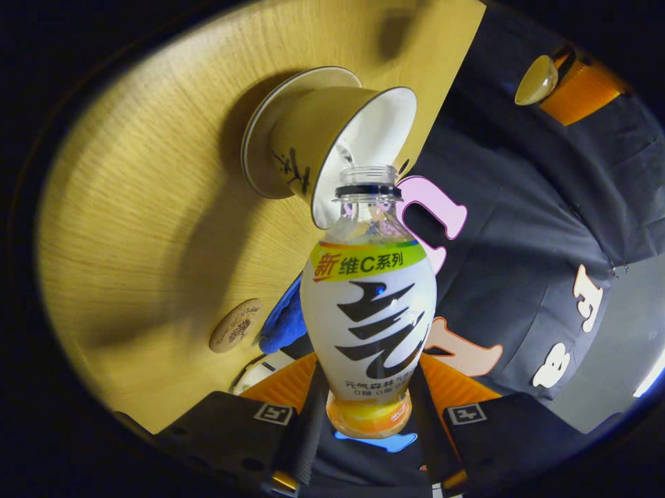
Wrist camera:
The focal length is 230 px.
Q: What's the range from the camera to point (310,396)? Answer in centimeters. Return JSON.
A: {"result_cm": 8.3}
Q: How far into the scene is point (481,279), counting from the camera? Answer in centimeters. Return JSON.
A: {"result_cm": 61.8}
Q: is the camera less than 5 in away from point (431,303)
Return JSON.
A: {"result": true}
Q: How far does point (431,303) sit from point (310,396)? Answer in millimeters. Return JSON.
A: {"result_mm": 77}
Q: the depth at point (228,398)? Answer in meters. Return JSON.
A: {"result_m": 0.068}
